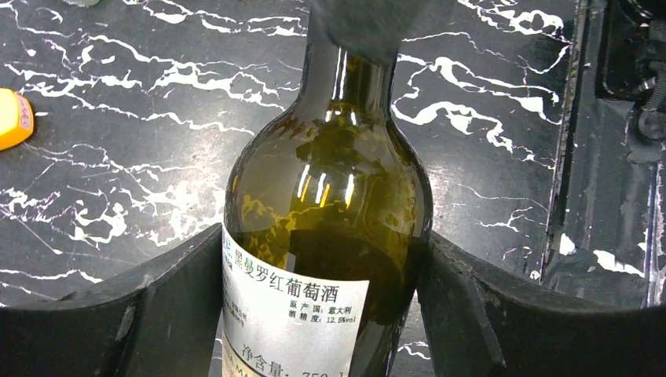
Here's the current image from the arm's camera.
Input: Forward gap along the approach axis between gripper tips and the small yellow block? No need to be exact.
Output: 13 centimetres
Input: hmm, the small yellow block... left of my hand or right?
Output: left
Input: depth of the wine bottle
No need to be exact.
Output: 9 centimetres
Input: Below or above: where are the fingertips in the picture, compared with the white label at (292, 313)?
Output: above
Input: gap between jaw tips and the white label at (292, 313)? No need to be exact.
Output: 5 centimetres
